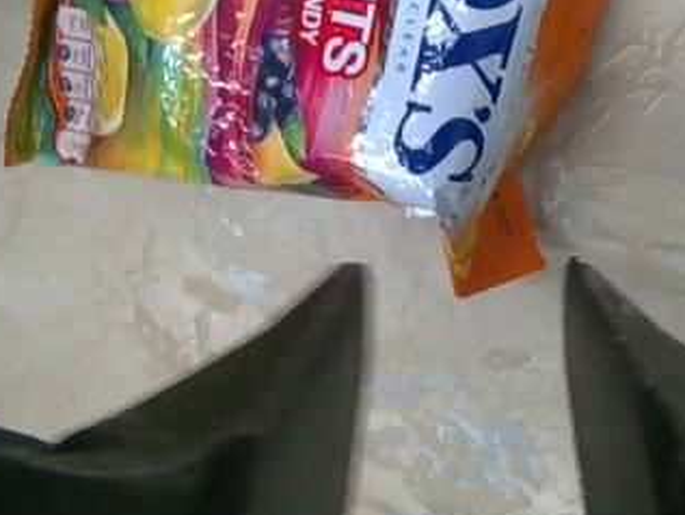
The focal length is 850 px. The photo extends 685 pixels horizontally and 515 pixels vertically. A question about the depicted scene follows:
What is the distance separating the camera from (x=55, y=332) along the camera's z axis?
0.953ft

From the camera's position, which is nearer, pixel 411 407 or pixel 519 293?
pixel 519 293

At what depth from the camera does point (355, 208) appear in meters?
0.234

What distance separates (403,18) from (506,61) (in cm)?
2.3

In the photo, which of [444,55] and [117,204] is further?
[117,204]

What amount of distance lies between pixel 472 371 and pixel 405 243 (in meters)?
0.040

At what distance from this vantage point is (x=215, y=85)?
7.77 inches

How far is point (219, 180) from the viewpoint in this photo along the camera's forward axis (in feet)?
0.685

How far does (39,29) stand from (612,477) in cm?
18.2

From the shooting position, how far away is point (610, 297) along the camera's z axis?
0.395 feet

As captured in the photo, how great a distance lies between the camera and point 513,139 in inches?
7.12

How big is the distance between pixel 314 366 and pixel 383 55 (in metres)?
0.094

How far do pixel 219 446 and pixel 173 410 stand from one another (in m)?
0.015

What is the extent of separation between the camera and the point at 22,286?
11.42 inches

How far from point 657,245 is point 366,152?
80 mm

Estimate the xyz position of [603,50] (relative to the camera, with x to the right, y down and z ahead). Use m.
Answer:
(0.063, -0.049, 0.195)

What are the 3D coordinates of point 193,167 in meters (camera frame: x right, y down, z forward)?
(-0.035, -0.022, 0.210)

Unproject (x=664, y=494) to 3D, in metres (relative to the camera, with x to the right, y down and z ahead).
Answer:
(0.026, 0.019, 0.068)

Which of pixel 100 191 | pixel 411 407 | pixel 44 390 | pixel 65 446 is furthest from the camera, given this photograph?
pixel 44 390

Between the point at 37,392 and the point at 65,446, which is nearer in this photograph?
the point at 65,446

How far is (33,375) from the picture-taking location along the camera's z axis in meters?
0.300

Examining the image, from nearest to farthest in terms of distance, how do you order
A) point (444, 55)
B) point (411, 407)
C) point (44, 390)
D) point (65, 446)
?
1. point (65, 446)
2. point (444, 55)
3. point (411, 407)
4. point (44, 390)

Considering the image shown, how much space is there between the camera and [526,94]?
0.176 meters
